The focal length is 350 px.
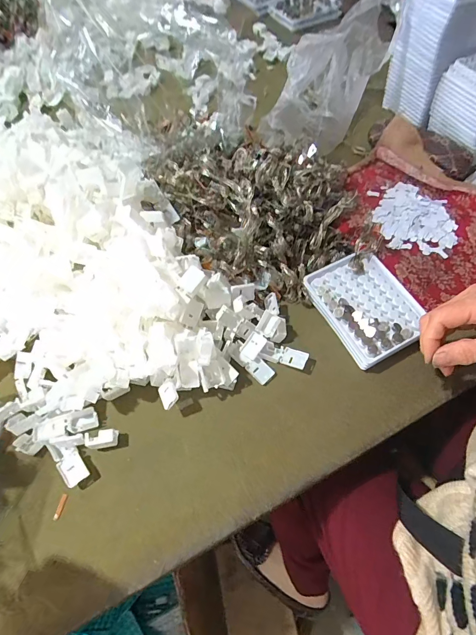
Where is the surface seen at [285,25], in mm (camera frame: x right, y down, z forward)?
(115, -597, 814)

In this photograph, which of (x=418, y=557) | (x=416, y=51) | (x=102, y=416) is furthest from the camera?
(x=416, y=51)

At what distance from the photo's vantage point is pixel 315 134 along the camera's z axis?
0.52 m

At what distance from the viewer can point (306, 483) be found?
30.7 cm

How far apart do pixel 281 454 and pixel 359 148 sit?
18.98 inches

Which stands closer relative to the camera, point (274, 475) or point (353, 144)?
point (274, 475)

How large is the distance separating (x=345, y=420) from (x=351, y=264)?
0.19 m

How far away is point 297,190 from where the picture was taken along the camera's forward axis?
41.7cm

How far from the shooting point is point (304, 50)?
1.496ft

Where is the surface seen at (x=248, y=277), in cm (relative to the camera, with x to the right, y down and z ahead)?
(1.8, -4.1, 43.1)

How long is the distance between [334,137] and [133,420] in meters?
0.47

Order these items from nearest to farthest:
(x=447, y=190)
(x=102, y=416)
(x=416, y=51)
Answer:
(x=102, y=416) < (x=447, y=190) < (x=416, y=51)

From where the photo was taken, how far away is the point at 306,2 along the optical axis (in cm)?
80.1

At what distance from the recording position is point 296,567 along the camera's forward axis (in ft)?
1.67

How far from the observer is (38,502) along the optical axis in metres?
0.33

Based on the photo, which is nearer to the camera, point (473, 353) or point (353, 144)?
point (473, 353)

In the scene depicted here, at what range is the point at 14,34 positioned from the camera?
779 mm

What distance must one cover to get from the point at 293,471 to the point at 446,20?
1.943ft

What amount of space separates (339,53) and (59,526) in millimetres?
584

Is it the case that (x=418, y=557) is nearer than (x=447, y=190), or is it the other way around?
(x=418, y=557)

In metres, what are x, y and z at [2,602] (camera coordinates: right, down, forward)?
(-0.188, 0.236, 0.293)

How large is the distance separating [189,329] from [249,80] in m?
0.56

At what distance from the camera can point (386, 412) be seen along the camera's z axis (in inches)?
13.14
